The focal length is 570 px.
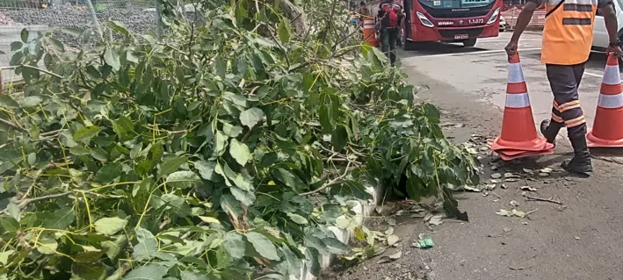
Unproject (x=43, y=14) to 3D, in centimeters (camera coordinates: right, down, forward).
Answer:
(-288, -137, 634)

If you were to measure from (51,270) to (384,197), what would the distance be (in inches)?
91.5

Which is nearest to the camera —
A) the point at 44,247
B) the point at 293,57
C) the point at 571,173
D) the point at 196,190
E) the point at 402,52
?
the point at 44,247

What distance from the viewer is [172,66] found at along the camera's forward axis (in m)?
3.16

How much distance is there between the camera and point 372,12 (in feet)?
71.6

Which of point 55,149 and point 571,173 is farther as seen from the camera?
point 571,173

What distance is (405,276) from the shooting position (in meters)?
2.84

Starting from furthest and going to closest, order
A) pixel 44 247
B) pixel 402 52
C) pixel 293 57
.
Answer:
pixel 402 52, pixel 293 57, pixel 44 247

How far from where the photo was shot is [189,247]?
6.64 ft

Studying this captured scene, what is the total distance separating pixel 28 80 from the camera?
3.06 m

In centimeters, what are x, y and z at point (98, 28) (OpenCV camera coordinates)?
(-145, -77, 402)

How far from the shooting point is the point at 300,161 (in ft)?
9.72

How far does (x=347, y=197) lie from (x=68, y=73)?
1670 millimetres

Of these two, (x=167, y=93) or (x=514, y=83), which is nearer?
(x=167, y=93)

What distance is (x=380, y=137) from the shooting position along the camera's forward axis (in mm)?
3756

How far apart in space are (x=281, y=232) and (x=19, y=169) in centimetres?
111

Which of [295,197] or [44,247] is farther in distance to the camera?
[295,197]

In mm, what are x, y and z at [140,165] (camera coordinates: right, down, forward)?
(-690, 100, 2386)

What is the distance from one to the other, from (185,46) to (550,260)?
7.84 ft

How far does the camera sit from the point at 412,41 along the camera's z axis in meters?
16.4

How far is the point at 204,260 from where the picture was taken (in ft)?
6.91

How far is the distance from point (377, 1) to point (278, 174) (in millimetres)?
19869

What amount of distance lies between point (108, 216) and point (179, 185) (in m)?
0.28
